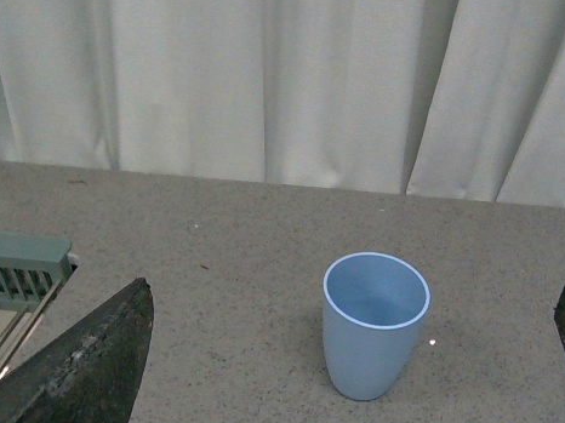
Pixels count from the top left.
left or right for the blue cup @ column 377, row 297 right
Determine the axial distance between the fingertips and the blue cup @ column 377, row 297. Use inches. 9.5 inches
